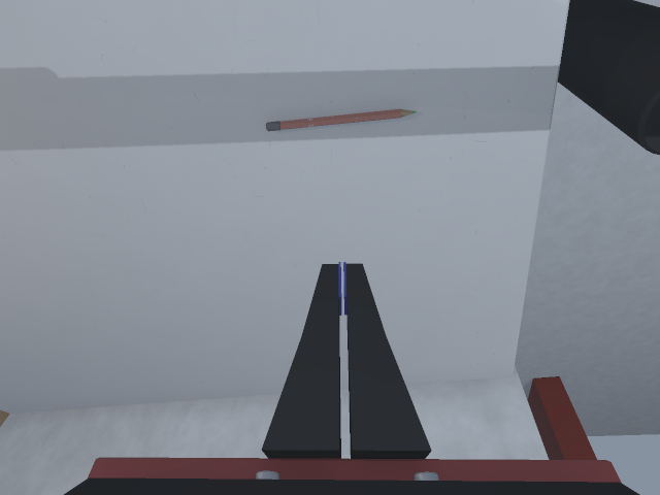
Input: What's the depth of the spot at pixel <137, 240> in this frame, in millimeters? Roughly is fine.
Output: 423
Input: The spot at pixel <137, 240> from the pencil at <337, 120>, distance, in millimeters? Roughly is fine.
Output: 311
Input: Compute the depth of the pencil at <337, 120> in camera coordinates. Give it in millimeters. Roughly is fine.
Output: 288
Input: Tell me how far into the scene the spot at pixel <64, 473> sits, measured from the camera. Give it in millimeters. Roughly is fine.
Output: 801
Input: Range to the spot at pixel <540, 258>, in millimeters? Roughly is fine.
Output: 1657
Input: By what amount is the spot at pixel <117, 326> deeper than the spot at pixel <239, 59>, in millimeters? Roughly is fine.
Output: 321
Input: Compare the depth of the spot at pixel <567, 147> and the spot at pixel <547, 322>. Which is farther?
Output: spot at pixel <547, 322>
